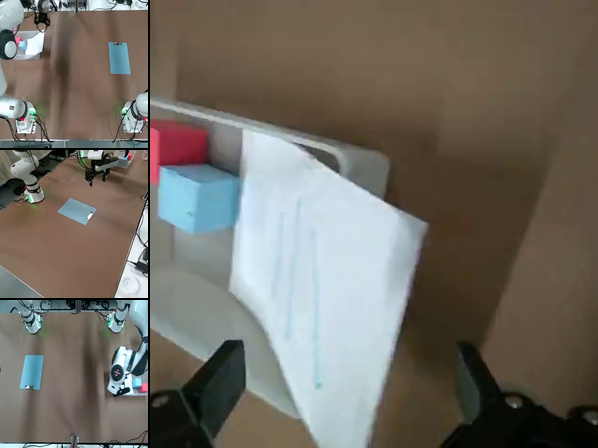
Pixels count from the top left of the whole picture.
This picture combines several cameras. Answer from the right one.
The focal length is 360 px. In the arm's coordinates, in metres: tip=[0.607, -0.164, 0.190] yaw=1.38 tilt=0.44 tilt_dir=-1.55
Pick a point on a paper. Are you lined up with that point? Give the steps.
Paper: at (322, 308)
Going straight down, the gripper lands at: (394, 304)
Error right in the image ~ -0.073 m
Error up in the image ~ -0.033 m
Image right, in the arm's axes = (cos(yaw), sin(yaw)) = (cos(1.38), sin(1.38)) = (0.190, 0.982)
Image up, in the arm's axes = (-sin(yaw), cos(yaw)) = (-0.982, 0.190)
Move = error right * image right + error up * image up = -0.073 * (0.190, 0.982) + (-0.033) * (-0.982, 0.190) = (0.019, -0.078) m
Target = tip + move = (0.607, -0.164) + (0.019, -0.078) = (0.626, -0.242) m
Distance to move = sqrt(0.019**2 + (-0.078)**2) = 0.080 m
Lined up (within 0.02 m)? 0.080 >= 0.02, so no
